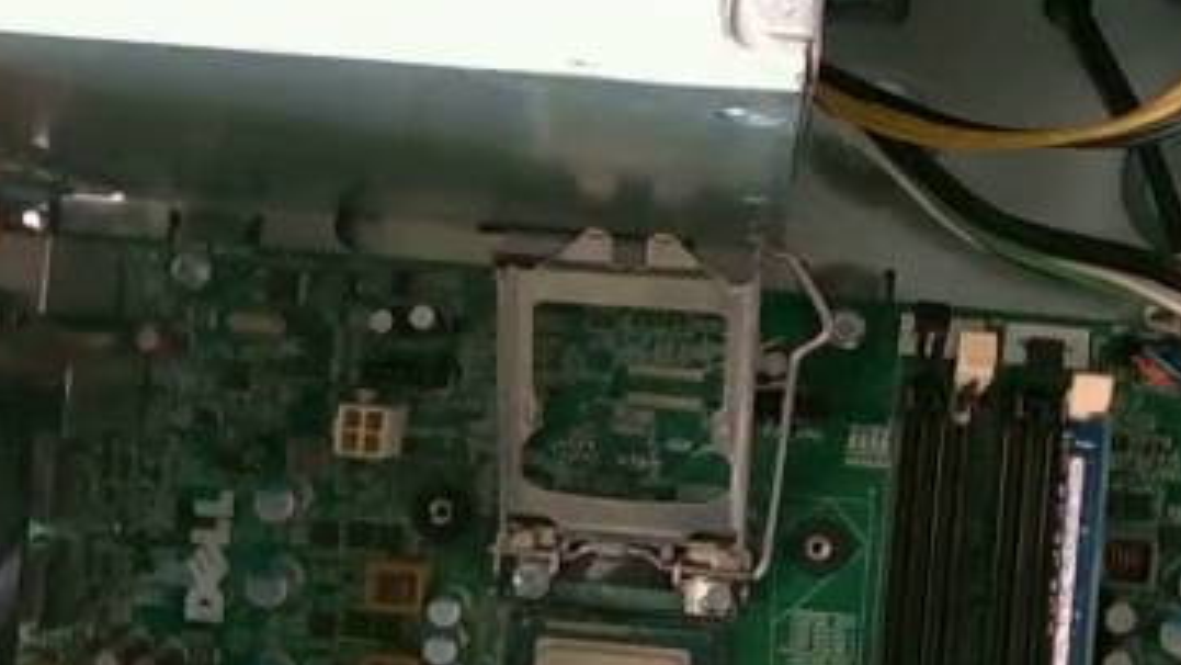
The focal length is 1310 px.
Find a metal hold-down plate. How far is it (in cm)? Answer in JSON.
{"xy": [695, 538], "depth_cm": 25.4}
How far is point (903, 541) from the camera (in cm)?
25.3
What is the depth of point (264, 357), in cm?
26.3
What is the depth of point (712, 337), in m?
0.26
